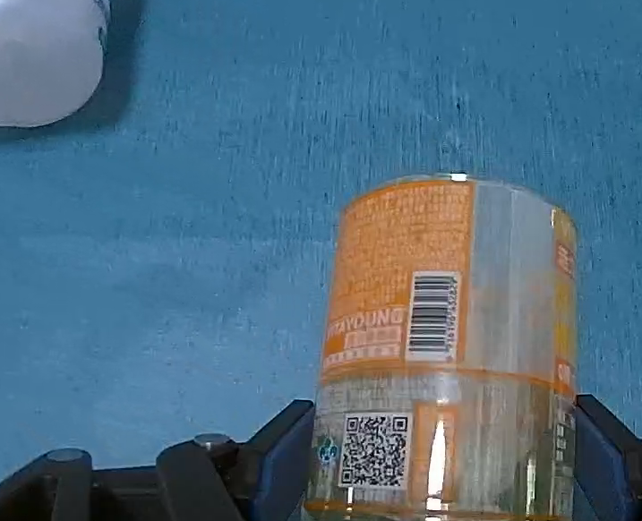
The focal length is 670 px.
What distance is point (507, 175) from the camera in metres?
0.206

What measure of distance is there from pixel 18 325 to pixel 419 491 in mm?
139

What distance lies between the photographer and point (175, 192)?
0.207 meters

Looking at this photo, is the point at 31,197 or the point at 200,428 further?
the point at 31,197

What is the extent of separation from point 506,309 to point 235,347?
0.090 metres

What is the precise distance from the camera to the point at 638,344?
182 mm

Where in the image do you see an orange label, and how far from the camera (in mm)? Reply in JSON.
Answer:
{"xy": [445, 367], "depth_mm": 119}

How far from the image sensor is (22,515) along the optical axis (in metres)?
0.089

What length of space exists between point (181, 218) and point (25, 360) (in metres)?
0.065

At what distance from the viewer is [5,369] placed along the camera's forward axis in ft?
0.613

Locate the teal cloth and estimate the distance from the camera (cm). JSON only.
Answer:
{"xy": [367, 18], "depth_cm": 23.3}

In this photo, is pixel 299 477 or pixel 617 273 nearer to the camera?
pixel 299 477

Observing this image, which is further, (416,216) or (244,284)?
(244,284)

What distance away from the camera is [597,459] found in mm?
109

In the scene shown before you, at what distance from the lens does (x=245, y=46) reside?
229mm

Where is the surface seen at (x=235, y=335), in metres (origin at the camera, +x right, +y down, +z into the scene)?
(-0.025, 0.021, 0.189)

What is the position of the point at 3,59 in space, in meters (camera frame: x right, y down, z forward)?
(-0.100, -0.060, 0.182)

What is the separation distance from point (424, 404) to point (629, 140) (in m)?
0.144

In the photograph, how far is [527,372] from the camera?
0.119 metres
